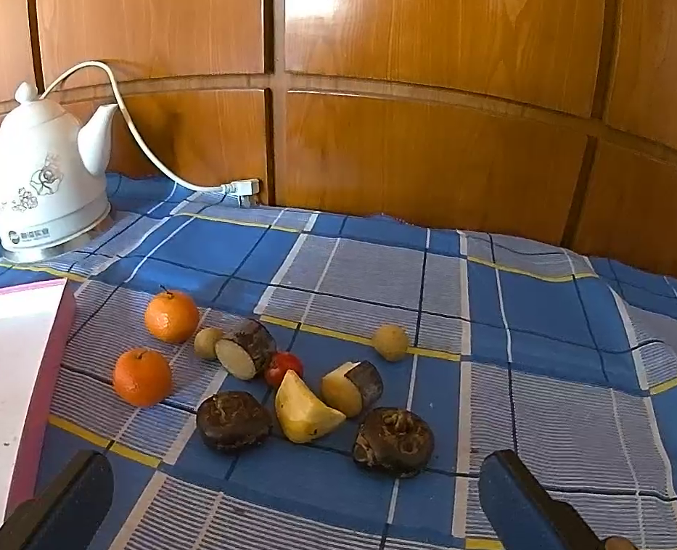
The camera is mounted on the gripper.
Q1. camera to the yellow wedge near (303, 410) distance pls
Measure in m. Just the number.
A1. 0.248

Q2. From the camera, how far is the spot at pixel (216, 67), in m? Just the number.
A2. 0.499

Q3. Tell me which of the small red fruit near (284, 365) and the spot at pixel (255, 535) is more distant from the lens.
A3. small red fruit near (284, 365)

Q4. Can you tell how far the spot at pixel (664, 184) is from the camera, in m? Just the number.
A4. 0.457

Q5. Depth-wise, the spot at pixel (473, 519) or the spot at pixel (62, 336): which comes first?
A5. spot at pixel (473, 519)

